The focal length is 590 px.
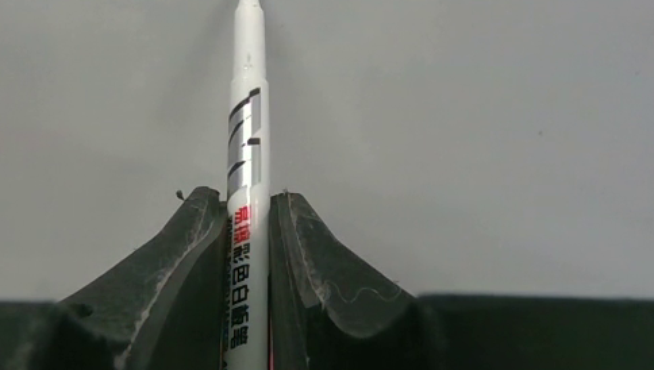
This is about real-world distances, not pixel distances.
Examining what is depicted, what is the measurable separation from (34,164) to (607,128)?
7.40 inches

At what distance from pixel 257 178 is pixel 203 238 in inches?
1.15

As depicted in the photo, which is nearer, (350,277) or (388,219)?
(350,277)

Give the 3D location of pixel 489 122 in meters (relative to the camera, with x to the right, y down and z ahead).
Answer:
(0.051, -0.020, 0.191)

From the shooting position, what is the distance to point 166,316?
68mm

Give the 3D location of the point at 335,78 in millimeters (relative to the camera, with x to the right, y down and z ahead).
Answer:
(2, -32, 177)

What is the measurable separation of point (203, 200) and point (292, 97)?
0.06 metres

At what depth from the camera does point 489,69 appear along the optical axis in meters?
0.18

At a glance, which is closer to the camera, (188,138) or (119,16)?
(119,16)

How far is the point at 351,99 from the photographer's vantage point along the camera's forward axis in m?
0.18

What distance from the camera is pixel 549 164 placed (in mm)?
203

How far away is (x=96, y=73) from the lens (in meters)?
0.17

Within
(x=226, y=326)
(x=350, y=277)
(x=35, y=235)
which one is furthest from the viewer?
(x=35, y=235)

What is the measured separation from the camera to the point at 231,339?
0.12 meters

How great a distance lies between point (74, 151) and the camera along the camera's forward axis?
187 mm

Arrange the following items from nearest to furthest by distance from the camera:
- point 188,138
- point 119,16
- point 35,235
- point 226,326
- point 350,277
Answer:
1. point 350,277
2. point 226,326
3. point 119,16
4. point 188,138
5. point 35,235

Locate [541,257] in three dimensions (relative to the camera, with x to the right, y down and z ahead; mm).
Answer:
(79, 26, 231)

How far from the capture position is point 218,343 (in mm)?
111

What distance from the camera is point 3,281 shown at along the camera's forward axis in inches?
8.80

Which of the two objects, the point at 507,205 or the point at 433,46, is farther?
the point at 507,205

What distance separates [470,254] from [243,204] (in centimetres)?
12.5

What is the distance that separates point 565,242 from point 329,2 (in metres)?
0.13
